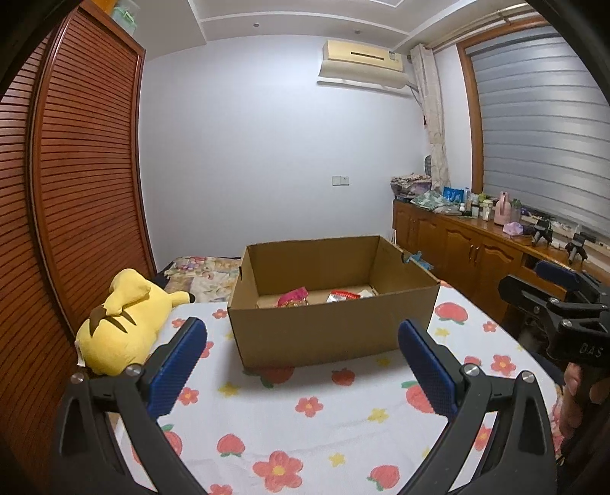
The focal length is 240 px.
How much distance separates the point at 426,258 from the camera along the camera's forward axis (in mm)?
1828

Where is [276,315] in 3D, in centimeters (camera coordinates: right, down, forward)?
(-3.3, 7.7, 27.9)

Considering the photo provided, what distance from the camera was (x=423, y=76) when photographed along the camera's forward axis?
1523mm

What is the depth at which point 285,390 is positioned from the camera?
285 millimetres

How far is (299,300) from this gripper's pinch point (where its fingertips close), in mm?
292

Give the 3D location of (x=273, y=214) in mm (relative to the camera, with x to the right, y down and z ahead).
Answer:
(-280, -354, 2139)

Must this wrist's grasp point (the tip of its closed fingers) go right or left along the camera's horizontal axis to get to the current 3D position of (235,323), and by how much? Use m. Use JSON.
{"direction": "left", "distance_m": 0.085}

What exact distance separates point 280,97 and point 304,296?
199.4cm

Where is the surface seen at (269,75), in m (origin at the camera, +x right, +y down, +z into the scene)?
(-0.309, -1.613, 1.661)

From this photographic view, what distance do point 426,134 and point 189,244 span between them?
273.0cm

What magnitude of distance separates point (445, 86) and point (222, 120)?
6.986ft

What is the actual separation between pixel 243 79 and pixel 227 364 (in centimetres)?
222.1

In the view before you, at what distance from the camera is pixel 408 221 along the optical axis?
2052mm

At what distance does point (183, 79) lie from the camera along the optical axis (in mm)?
1520

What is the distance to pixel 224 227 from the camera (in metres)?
2.10

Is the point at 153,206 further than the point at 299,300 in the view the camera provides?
Yes

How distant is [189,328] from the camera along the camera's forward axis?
9.4 cm

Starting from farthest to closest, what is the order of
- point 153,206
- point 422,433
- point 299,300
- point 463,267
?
1. point 153,206
2. point 463,267
3. point 299,300
4. point 422,433

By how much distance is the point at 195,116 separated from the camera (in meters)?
1.69

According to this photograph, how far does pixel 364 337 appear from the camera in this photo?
0.32 meters

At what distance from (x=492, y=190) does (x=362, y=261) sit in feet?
5.71

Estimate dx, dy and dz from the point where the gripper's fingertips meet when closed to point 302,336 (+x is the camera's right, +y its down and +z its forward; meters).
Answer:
(-0.001, 0.077, 0.168)

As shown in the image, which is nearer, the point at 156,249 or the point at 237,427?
the point at 237,427

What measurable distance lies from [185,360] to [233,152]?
210.0cm

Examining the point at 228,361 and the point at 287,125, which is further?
the point at 287,125

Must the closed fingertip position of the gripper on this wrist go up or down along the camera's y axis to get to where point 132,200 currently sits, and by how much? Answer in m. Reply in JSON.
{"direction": "up", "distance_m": 0.303}

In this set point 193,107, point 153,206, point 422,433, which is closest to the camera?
point 422,433
